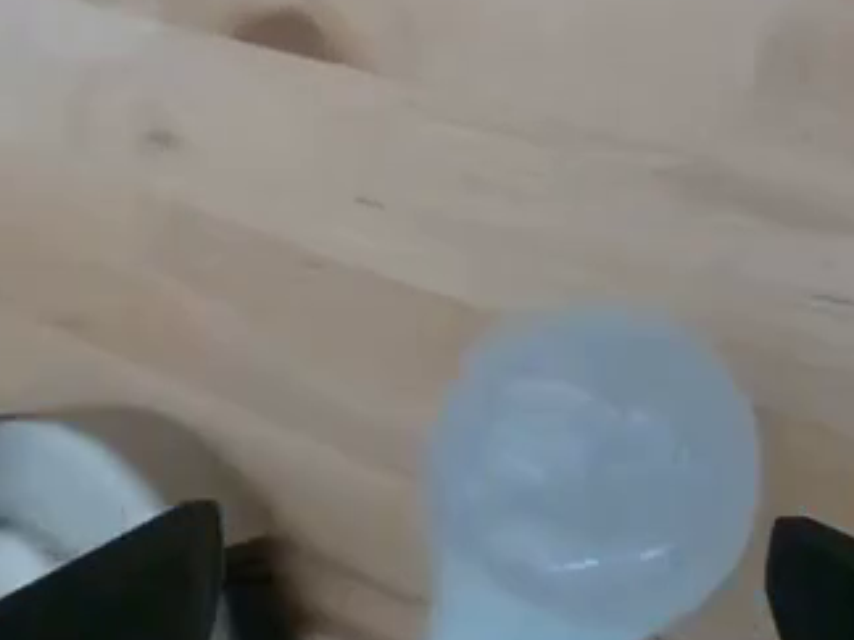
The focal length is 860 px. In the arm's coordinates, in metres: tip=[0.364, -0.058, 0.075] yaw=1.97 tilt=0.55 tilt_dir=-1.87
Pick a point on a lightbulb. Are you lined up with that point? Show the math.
Lightbulb: at (589, 509)
Spot straight below the gripper: (567, 506)
Offset right in the picture ≈ 0.003 m
Offset up in the picture ≈ 0.000 m
Picture right, in the arm's axes = (cos(yaw), sin(yaw)) = (cos(1.97), sin(1.97)) = (-0.389, 0.921)
Picture up, in the arm's axes = (-sin(yaw), cos(yaw)) = (-0.921, -0.389)
Move = offset right * picture right + offset up * picture up = 0.003 * (-0.389, 0.921) + 0.000 * (-0.921, -0.389) = (-0.001, 0.003) m
Target = tip + move = (0.364, -0.058) + (-0.001, 0.003) = (0.363, -0.055) m
Distance to move = sqrt((-0.001)^2 + 0.003^2) = 0.003 m
Lined up (within 0.02 m)? 0.003 < 0.02, so yes
